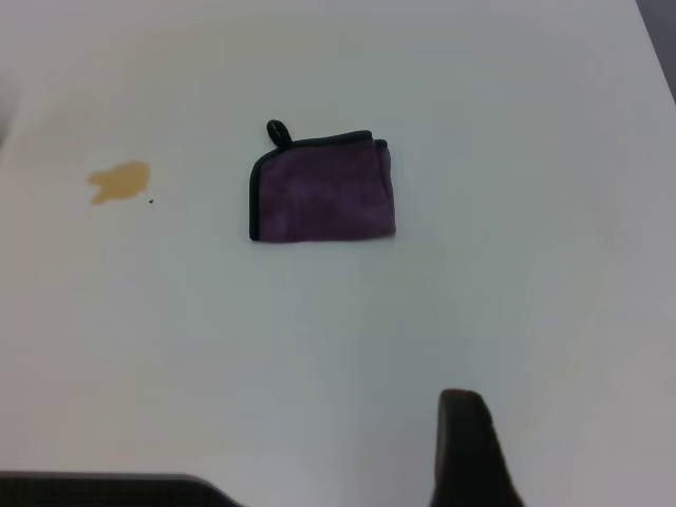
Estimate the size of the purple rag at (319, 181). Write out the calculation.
True size ≈ 12.7 cm
Edges: (250, 181), (390, 181)
Size in the image = 390 − 250 = 140 px
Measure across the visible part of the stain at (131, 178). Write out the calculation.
True size ≈ 4.5 cm
Edges: (100, 187), (149, 174)
Size in the image = √((149 − 100)² + (187 − 174)²) = 51 px
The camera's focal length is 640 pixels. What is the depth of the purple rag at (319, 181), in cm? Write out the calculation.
Depth = focal length × true size / size in the image = 640 × 12.7 / 140 = 58.1 cm
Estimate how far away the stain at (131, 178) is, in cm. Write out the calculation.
Depth = focal length × true size / size in the image = 640 × 4.5 / 51 = 56.5 cm
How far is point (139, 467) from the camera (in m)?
0.456
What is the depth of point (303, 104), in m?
0.650
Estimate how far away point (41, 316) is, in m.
0.522
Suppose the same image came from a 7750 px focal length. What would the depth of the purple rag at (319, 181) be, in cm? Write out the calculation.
Depth = focal length × true size / size in the image = 7750 × 12.7 / 140 = 703.0 cm
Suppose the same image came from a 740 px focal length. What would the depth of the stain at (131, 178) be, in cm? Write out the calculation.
Depth = focal length × true size / size in the image = 740 × 4.5 / 51 = 65.3 cm
